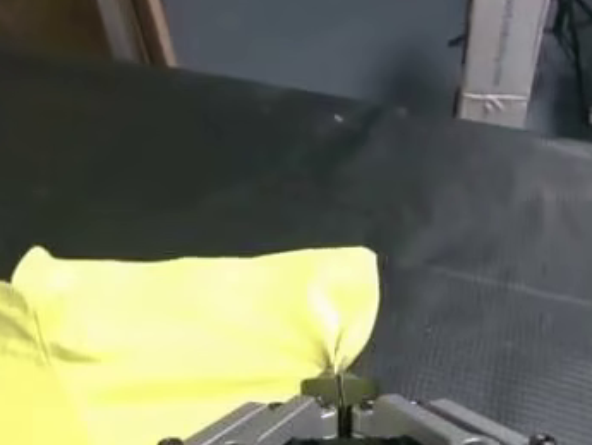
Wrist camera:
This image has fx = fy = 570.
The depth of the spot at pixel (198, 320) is 26.7cm.
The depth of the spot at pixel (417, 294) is 26.2cm.
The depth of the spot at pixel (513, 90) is 103.4cm.
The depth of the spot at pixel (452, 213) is 29.8cm.
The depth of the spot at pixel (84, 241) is 30.8cm.
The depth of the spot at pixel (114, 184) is 34.1cm.
